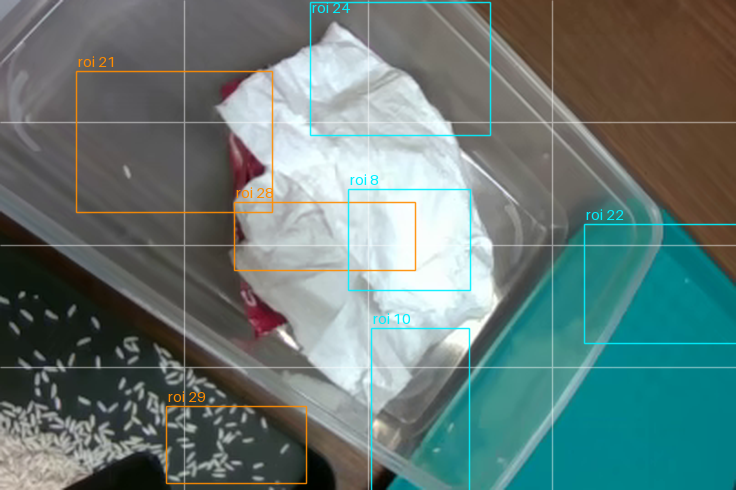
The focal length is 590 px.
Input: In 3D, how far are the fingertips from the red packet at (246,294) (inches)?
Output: approximately 8.9 inches
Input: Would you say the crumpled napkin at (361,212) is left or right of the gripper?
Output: left
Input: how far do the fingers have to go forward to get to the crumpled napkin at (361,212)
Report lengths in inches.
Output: approximately 8.4 inches
